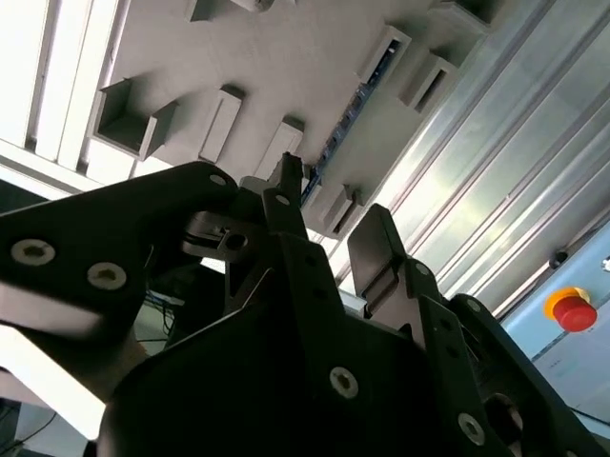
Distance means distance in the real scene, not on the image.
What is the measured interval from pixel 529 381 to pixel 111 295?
0.102 metres

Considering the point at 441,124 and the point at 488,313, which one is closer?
the point at 488,313

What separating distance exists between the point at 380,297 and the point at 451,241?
0.750 ft

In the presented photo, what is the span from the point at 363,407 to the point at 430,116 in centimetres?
25.2

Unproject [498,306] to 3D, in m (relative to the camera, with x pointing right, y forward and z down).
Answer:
(0.191, 0.367, 0.079)

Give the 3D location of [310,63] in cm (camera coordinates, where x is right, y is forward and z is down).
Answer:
(0.4, 25.2, -10.9)

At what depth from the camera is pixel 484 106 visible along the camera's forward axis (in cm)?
27.0

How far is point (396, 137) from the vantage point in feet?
0.911

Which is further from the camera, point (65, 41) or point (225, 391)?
point (65, 41)

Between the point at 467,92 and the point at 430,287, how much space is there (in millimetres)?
200

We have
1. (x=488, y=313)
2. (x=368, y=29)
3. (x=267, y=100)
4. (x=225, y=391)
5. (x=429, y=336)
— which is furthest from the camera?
(x=267, y=100)

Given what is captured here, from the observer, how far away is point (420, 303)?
0.101 metres

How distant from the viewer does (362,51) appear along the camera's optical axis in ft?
0.815

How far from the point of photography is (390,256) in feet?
0.423

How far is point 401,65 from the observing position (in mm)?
251

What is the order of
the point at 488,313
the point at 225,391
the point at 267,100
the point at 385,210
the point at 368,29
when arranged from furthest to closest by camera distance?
the point at 267,100 → the point at 368,29 → the point at 385,210 → the point at 488,313 → the point at 225,391

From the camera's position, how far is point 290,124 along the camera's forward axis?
265 mm

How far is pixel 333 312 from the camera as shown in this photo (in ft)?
0.265

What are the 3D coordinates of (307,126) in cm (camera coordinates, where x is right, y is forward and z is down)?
(0.2, 27.4, -7.2)

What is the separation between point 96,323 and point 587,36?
1.052ft

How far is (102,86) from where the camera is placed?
10.52 inches

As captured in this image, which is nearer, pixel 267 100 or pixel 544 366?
pixel 267 100

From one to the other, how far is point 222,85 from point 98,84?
91 mm
